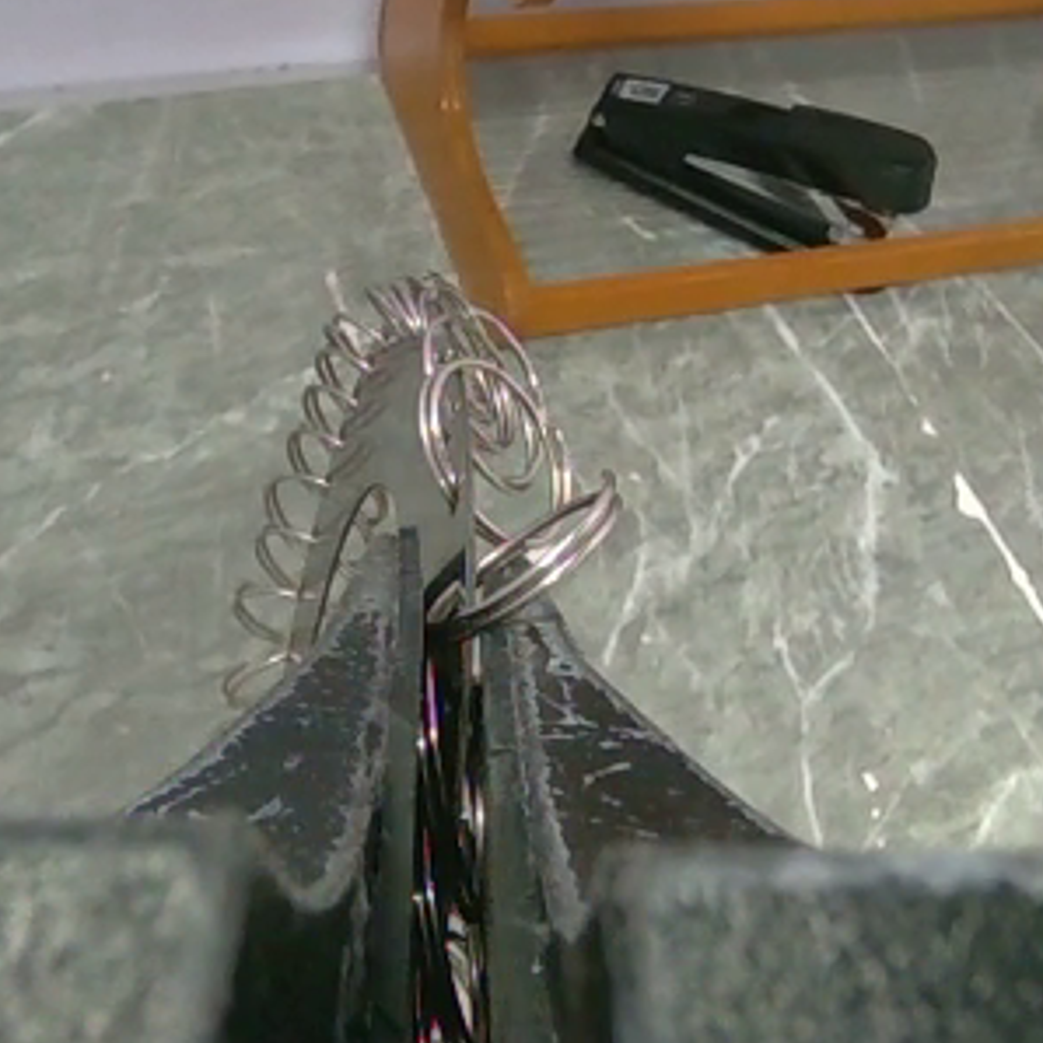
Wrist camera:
Query: To hide the black stapler, which half of the photo should you cover, the left or right?
Result: Right
Query: If the camera pans right, does the black stapler leave the frame earlier or later than whatever is at the centre right now?
Result: Later
